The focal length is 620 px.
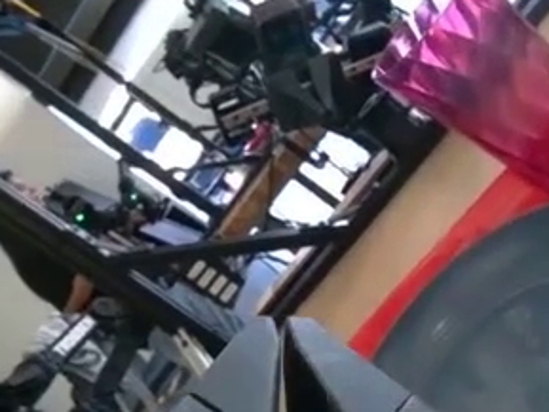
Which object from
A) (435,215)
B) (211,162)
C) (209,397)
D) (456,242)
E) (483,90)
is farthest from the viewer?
(211,162)

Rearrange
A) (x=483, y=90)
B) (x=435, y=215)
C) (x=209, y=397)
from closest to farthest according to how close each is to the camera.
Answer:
(x=209, y=397) < (x=483, y=90) < (x=435, y=215)

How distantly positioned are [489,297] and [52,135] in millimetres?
4807

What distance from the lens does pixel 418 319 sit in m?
0.395

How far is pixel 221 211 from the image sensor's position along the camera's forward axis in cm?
206.5

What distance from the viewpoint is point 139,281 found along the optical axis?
0.812 meters

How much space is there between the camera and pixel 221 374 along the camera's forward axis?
0.260ft

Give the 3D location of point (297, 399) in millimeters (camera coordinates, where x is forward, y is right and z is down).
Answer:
(90, 3, 29)

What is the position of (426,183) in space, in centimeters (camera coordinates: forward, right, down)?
(69.1, 16.4, -2.4)

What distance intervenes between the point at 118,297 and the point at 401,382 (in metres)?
0.512

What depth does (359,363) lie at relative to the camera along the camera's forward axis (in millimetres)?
85

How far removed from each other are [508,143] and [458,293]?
97 millimetres

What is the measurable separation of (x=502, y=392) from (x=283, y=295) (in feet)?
1.689

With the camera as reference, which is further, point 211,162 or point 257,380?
point 211,162

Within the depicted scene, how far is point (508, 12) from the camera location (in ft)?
1.206

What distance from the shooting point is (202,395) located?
0.241ft

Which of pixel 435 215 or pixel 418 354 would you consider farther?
pixel 435 215

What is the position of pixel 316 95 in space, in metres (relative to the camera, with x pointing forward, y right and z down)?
(0.596, 0.038, -0.102)

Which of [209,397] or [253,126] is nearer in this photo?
[209,397]

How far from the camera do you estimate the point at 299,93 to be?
0.596 meters

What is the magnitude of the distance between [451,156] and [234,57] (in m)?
0.252

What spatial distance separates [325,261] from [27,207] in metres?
0.382

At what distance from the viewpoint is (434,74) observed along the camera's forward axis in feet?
1.205
